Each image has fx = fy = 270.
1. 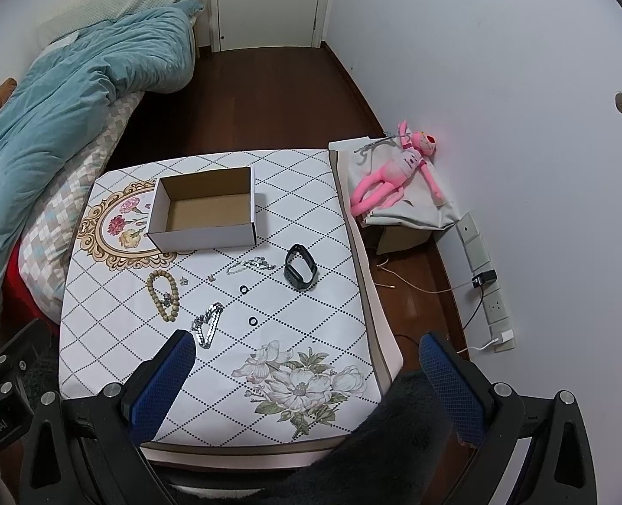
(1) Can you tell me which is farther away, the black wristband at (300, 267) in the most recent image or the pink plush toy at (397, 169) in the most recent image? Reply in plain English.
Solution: From the camera's viewpoint, the farther of the black wristband at (300, 267) in the most recent image and the pink plush toy at (397, 169) in the most recent image is the pink plush toy.
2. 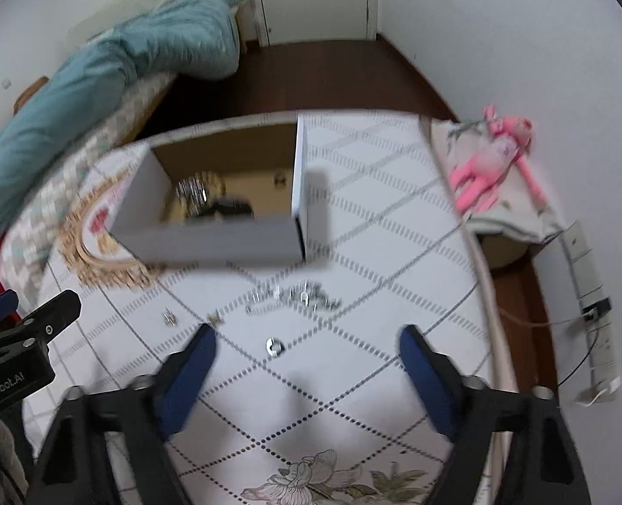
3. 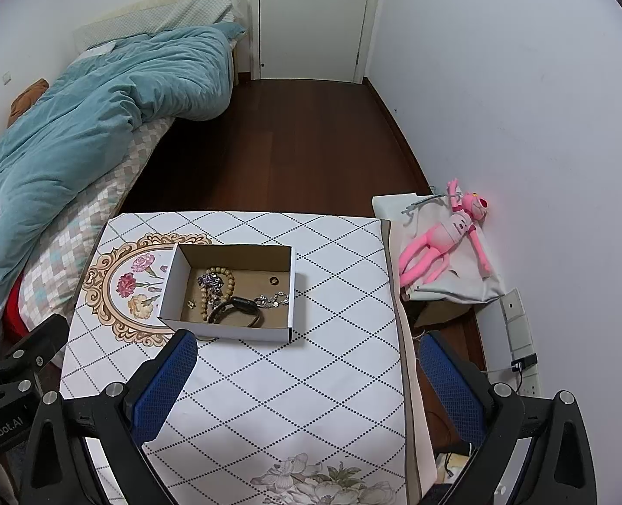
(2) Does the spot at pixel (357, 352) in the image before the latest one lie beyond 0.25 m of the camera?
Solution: No
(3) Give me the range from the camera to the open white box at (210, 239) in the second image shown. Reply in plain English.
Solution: In camera coordinates, the open white box at (210, 239) in the second image shown has a depth of 0.205 m.
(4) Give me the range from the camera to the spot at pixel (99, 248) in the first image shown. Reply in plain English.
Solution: From the lens, the spot at pixel (99, 248) in the first image shown is about 0.411 m away.
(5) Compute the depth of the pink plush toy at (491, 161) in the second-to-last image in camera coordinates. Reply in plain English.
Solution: Judging by eye, the pink plush toy at (491, 161) in the second-to-last image is 0.555 m from the camera.
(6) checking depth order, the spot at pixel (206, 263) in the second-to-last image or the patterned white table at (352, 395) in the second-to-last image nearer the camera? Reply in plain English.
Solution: Between the patterned white table at (352, 395) in the second-to-last image and the spot at pixel (206, 263) in the second-to-last image, the nearer to the camera turns out to be the patterned white table at (352, 395) in the second-to-last image.
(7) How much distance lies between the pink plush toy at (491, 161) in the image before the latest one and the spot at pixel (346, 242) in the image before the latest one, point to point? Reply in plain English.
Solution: The actual distance between the pink plush toy at (491, 161) in the image before the latest one and the spot at pixel (346, 242) in the image before the latest one is close to 0.584 m.
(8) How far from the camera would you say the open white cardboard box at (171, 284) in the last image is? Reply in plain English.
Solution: Looking through the camera, the open white cardboard box at (171, 284) in the last image is about 0.340 m away.
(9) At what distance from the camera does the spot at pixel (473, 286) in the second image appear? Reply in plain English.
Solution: The depth of the spot at pixel (473, 286) in the second image is 0.218 m.
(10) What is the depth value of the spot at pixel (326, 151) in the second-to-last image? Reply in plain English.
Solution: Relative to the camera, the spot at pixel (326, 151) in the second-to-last image sits at a depth of 0.309 m.
